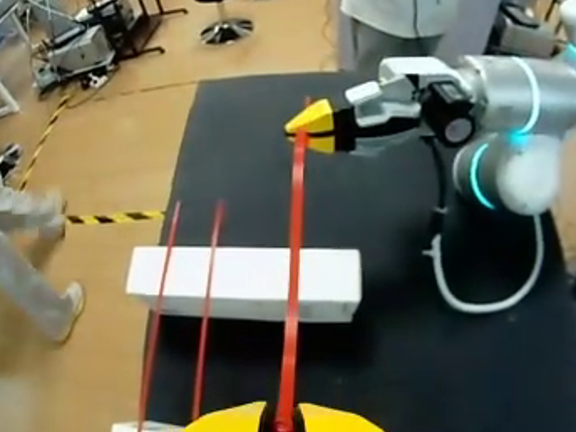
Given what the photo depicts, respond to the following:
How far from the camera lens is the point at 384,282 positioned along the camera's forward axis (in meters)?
0.49

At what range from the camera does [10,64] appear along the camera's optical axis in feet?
8.91

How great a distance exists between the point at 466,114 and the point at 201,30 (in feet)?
7.84

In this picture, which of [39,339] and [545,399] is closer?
[545,399]

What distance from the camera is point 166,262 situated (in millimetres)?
407

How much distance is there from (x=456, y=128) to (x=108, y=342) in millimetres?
1391

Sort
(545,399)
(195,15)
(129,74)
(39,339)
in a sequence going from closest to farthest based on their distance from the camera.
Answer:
1. (545,399)
2. (39,339)
3. (129,74)
4. (195,15)

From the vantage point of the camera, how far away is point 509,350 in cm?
41.9

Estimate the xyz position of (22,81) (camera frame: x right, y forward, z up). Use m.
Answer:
(-2.414, 2.420, 1.321)

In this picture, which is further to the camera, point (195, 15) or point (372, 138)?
point (195, 15)

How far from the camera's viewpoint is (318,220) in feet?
1.80

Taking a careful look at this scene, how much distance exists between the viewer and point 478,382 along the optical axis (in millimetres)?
403

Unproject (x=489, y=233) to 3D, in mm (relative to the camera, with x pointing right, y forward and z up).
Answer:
(329, 514, -22)

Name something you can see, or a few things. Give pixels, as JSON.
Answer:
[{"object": "red tape", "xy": [292, 273]}]

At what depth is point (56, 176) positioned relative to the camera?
1.72m

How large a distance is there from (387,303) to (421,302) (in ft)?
0.16

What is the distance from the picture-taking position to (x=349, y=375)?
429 millimetres

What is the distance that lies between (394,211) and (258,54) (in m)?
1.83
